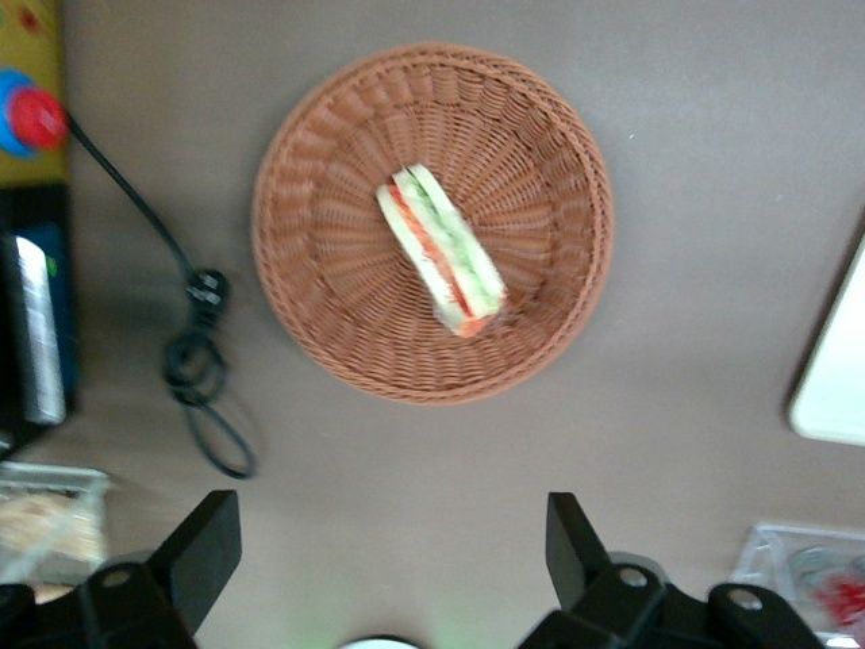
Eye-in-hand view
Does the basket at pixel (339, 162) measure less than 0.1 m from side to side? No
